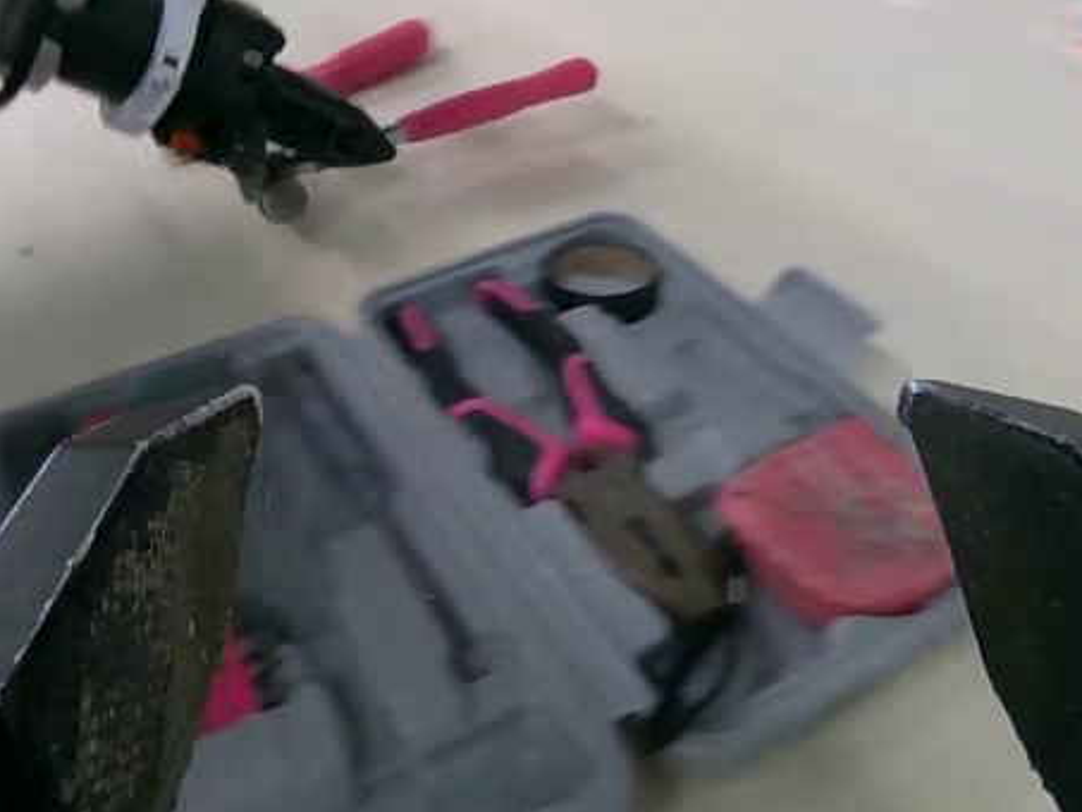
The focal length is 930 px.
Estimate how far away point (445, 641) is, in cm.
23.0
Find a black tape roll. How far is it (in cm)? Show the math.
Pixel: (600, 273)
Edge pixels: (543, 265), (660, 289)
Span in the image = √((660 − 543)² + (289 − 265)²) = 119 px
Real span ≈ 4.3 cm
Distance = focal length × real span ÷ span in the image = 930 × 4.3 ÷ 119 = 33.6 cm
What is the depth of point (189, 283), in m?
0.37
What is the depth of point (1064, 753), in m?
0.07
